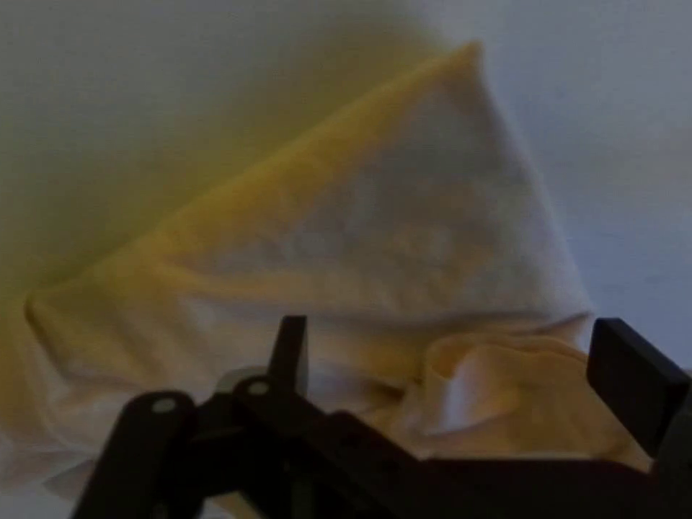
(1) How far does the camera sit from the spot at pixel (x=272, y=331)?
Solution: It's about 21.3 cm away.
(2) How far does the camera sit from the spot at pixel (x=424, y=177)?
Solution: It's about 18.3 cm away.
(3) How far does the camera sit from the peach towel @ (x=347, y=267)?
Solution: It's about 20.1 cm away.
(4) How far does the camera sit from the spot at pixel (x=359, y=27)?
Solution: It's about 16.0 cm away.
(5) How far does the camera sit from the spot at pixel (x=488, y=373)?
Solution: It's about 21.5 cm away.
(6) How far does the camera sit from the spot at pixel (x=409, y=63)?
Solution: It's about 16.5 cm away.
